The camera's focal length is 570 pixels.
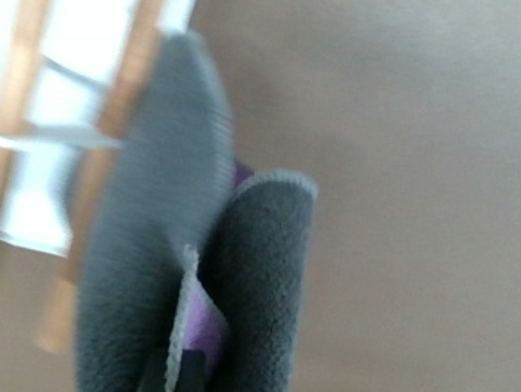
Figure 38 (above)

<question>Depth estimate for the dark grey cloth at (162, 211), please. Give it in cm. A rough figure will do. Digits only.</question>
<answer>19</answer>
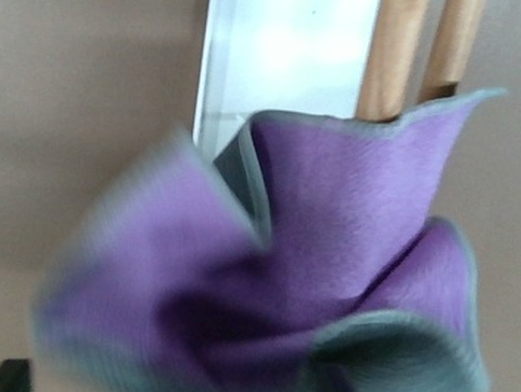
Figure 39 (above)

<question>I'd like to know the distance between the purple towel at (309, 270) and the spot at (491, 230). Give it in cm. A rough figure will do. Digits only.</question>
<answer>26</answer>
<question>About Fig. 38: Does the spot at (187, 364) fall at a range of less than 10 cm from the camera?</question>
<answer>no</answer>
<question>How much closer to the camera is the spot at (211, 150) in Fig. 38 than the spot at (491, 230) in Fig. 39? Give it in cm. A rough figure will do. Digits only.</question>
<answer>20</answer>
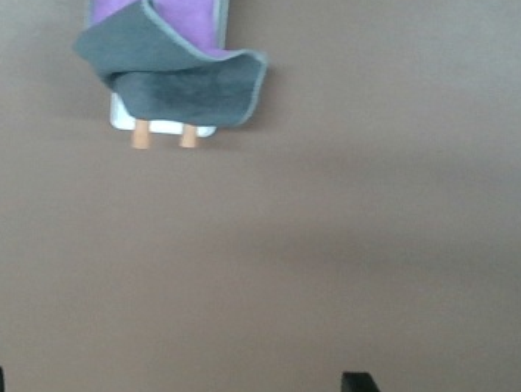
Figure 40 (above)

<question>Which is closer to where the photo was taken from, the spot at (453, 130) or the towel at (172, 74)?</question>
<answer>towel at (172, 74)</answer>
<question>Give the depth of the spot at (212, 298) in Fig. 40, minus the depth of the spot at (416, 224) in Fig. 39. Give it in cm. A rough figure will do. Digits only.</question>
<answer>43</answer>
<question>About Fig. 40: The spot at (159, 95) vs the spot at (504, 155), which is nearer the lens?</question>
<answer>spot at (159, 95)</answer>
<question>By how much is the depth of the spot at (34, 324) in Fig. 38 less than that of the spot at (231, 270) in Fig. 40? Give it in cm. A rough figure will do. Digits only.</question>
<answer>24</answer>
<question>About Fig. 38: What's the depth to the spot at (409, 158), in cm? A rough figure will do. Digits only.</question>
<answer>40</answer>
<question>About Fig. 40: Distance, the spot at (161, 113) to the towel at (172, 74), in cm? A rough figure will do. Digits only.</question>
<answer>3</answer>
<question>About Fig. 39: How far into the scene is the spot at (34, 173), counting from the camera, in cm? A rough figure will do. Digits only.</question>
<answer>30</answer>
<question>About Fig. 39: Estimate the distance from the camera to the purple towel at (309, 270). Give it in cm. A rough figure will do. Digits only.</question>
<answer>19</answer>
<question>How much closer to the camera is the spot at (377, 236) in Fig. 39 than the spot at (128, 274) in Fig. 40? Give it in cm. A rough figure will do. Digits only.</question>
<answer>43</answer>
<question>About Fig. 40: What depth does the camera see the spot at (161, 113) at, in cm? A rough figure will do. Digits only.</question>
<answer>46</answer>
